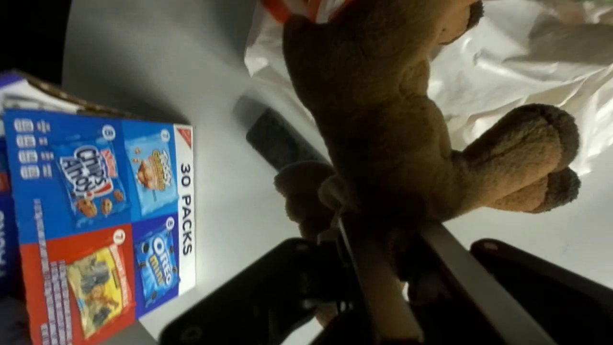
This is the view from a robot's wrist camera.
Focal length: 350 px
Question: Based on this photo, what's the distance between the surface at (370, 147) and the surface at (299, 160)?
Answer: Best guess: 31.6 cm.

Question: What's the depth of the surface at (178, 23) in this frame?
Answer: Looks like 52.5 cm.

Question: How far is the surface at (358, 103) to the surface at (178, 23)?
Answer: approx 49.9 cm

